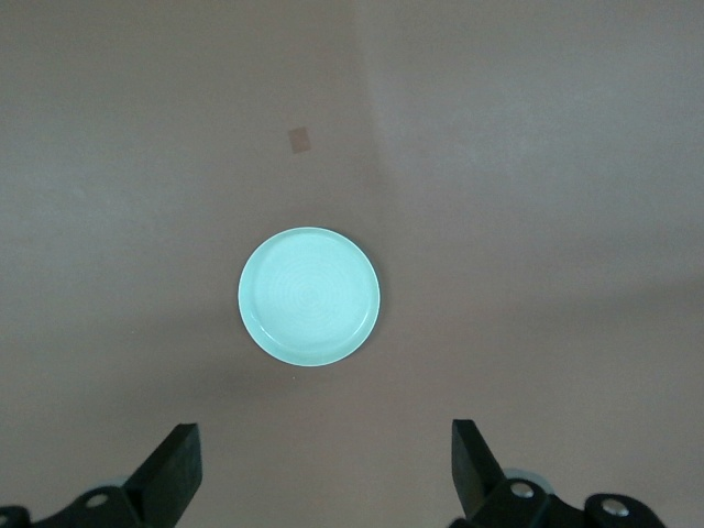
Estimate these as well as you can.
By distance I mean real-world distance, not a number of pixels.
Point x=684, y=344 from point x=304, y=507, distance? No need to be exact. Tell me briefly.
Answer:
It comes to 578mm.
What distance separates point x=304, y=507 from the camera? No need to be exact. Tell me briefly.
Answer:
610mm from the camera.
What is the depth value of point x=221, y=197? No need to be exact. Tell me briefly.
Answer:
Looks like 553mm.
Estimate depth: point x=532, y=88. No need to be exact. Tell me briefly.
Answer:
Point x=532, y=88 sits about 534mm away.
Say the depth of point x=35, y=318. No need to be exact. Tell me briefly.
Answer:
573mm or so.
